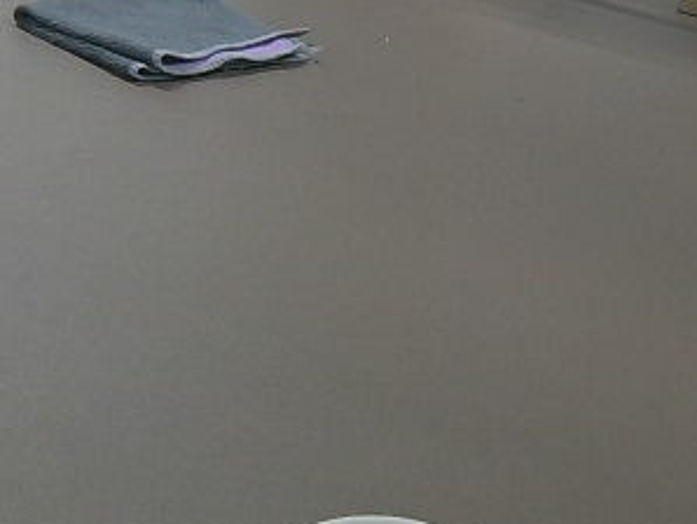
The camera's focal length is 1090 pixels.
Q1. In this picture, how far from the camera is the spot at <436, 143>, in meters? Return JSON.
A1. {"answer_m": 0.551}

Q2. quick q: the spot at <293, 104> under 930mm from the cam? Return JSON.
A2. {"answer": true}

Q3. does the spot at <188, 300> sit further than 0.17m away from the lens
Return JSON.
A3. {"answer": true}

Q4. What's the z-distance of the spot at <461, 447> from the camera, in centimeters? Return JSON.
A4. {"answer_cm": 32.6}

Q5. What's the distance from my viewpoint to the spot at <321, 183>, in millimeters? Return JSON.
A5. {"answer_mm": 491}

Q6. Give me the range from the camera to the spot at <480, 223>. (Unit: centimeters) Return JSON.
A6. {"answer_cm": 47.0}

